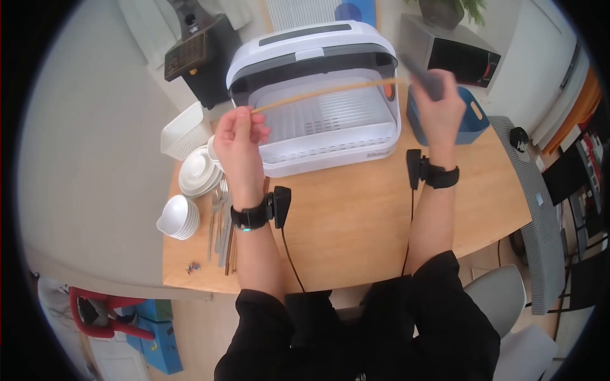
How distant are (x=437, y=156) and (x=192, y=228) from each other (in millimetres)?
529

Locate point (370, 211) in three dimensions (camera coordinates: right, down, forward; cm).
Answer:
(11.7, 5.2, 42.2)

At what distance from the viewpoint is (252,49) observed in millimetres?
285

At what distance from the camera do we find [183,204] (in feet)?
1.317

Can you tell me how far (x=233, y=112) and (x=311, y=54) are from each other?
167 millimetres

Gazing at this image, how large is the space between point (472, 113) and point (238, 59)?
63.4 cm

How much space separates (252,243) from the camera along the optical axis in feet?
0.983

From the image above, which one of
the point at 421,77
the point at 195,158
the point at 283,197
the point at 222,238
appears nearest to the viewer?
the point at 421,77

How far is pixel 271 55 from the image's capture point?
295 millimetres

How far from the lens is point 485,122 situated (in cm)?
38.0

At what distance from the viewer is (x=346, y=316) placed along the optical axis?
532 millimetres

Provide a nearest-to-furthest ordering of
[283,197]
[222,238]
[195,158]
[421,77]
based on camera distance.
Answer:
[421,77] < [283,197] < [222,238] < [195,158]

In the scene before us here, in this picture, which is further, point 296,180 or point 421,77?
point 296,180

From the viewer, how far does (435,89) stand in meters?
0.211

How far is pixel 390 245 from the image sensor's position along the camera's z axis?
15.14 inches

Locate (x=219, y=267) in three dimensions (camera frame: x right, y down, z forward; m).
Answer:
(-0.237, 0.193, 0.404)

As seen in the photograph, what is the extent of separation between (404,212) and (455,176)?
16.8 cm

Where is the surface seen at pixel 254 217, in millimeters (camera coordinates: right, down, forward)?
(-93, 43, 276)

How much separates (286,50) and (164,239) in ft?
1.914

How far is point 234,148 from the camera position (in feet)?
0.771

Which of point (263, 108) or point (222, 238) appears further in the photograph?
point (222, 238)

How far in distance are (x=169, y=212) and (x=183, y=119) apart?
32.5cm

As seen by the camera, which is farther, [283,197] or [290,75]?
[290,75]
